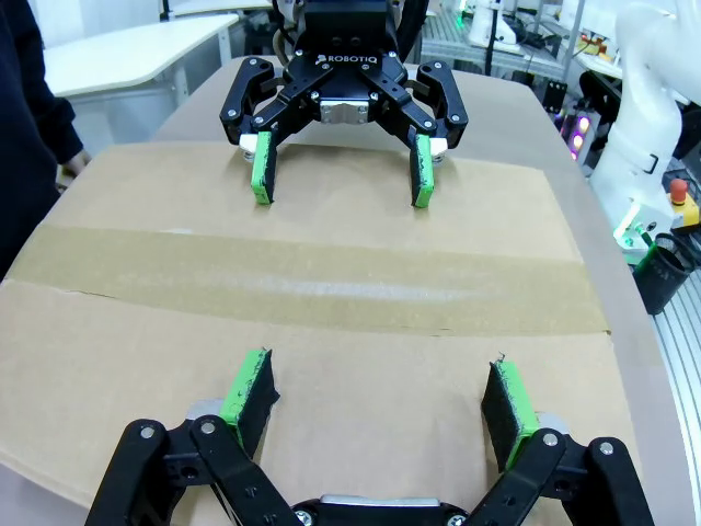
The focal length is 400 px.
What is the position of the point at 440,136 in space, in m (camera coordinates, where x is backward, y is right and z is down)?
(-0.224, 0.053, -0.079)

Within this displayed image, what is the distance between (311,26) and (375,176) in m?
0.104

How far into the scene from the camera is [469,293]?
0.179 m

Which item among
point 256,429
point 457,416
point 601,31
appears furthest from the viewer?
point 601,31

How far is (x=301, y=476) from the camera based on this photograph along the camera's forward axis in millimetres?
123

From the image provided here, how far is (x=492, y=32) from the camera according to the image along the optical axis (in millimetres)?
1252

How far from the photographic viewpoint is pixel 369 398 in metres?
0.144

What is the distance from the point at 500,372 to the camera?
12.4 centimetres

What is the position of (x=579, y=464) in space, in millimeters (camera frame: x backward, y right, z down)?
(-86, 62, 52)

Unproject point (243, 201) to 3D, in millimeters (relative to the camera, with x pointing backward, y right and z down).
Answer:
(-223, -62, -39)

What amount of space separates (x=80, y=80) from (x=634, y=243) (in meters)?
1.210

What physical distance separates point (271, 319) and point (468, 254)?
102 millimetres

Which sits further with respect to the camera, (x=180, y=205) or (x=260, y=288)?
(x=180, y=205)

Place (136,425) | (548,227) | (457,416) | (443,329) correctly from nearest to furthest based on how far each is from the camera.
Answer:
(136,425)
(457,416)
(443,329)
(548,227)

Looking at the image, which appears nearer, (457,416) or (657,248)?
(457,416)

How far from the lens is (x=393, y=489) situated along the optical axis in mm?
121

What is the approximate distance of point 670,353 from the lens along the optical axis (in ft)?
1.414

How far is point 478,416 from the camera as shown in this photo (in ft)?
0.454

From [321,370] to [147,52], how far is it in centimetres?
102.8

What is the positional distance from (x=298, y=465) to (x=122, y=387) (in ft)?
0.262

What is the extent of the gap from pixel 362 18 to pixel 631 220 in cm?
55.5

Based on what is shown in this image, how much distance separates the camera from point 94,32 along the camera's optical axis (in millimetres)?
1159
